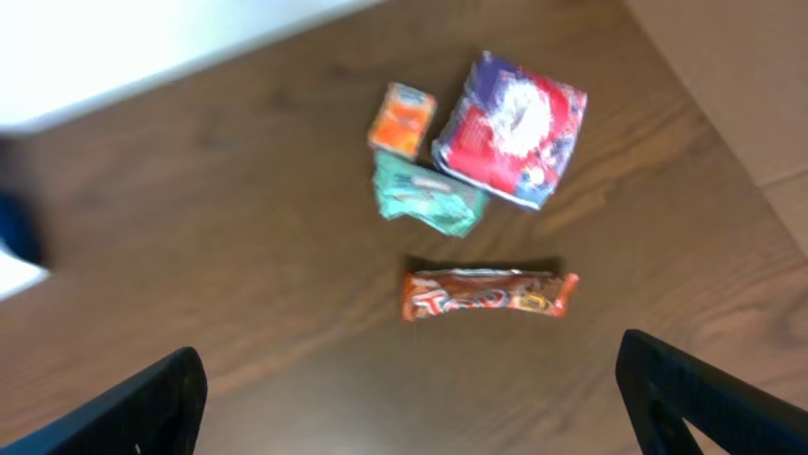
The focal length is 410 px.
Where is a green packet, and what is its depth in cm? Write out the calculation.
Location: (419, 194)
Endpoints: (373, 180), (477, 221)
Span in pixels = sqrt((477 - 373)**2 + (221 - 180)**2) = 112 px
True span ~ 11.5 cm
Depth = focal length * true span / span in pixels = 410 * 11.5 / 112 = 42.1 cm
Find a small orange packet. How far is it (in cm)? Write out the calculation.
Location: (408, 108)
Endpoints: (380, 112), (426, 131)
Span in pixels = sqrt((426 - 380)**2 + (131 - 112)**2) = 50 px
True span ~ 5.2 cm
Depth = focal length * true span / span in pixels = 410 * 5.2 / 50 = 42.6 cm
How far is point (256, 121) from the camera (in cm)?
45.8
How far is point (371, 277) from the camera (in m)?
0.42
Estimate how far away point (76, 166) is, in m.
0.43
